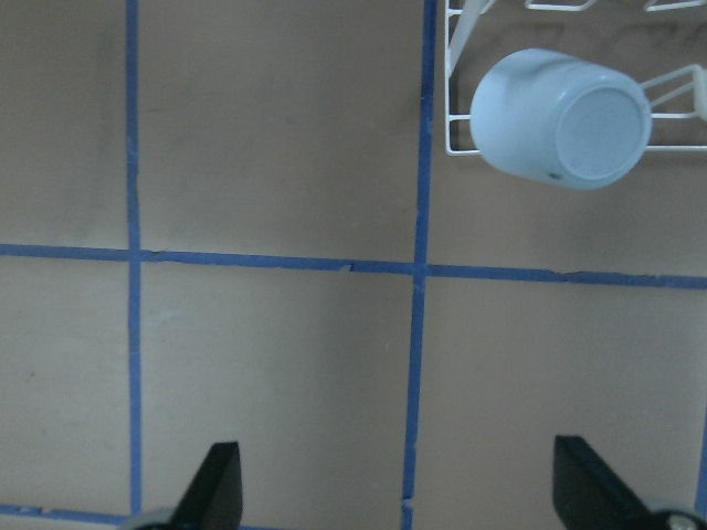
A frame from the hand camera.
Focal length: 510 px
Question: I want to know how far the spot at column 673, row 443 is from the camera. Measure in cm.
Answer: 41.6 cm

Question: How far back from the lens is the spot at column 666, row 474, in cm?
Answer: 42.0 cm

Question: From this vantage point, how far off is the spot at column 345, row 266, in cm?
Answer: 42.0 cm

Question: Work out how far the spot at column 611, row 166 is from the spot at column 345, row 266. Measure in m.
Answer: 0.222 m

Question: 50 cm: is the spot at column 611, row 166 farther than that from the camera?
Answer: No

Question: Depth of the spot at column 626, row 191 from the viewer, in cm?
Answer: 39.8 cm

